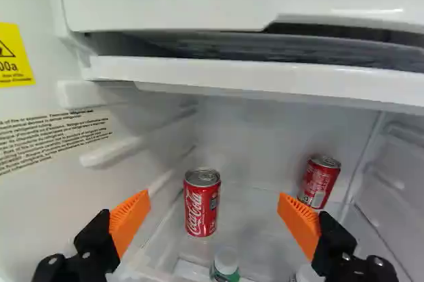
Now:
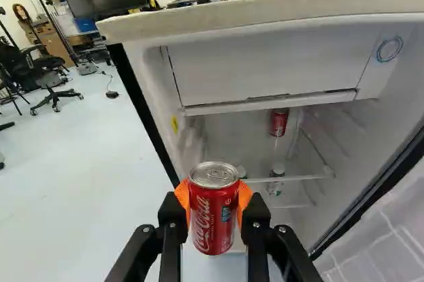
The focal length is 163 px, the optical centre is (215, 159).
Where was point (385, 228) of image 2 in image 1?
out of view
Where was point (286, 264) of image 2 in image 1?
on the gripper
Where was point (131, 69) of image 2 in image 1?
out of view
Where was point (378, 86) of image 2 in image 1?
out of view
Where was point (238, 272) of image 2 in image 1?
out of view
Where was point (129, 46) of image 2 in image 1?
out of view
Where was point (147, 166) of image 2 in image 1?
hidden
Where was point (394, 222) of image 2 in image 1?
out of view
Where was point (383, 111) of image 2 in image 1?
out of view
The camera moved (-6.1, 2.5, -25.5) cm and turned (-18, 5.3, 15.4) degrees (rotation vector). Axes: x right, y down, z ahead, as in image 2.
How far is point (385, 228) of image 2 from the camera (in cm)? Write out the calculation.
Same point in image 1: out of view, so can't triangulate
Depth by eye ~ 27.4 cm
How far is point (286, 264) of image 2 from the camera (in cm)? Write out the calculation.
Same point in image 1: it moves with the camera, so can't triangulate
Depth by eye ~ 11.2 cm
